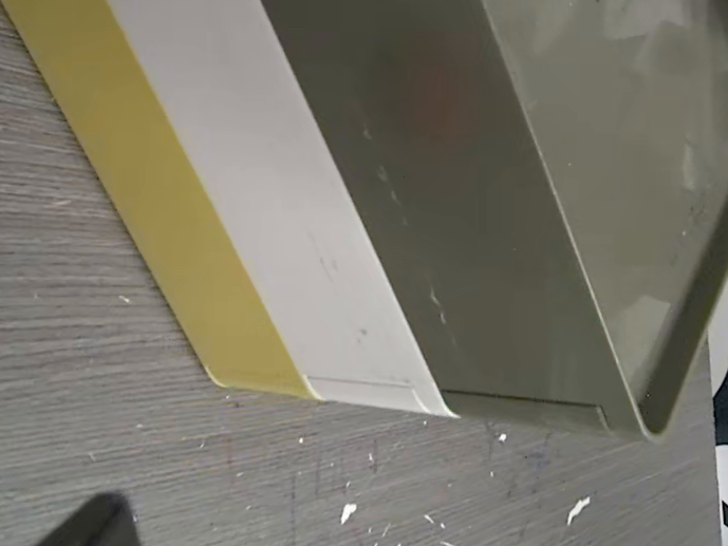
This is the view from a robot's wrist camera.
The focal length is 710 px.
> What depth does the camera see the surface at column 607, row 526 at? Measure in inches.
~23.4 inches.
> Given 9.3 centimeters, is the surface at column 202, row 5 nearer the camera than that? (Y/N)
N.
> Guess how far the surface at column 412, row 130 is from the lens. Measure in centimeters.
~19.0 centimeters.
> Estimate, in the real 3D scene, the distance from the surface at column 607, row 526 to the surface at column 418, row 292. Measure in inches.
~17.7 inches.
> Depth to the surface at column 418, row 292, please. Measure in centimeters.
~22.7 centimeters.
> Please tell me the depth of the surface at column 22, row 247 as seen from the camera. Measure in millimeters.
~297 millimeters.
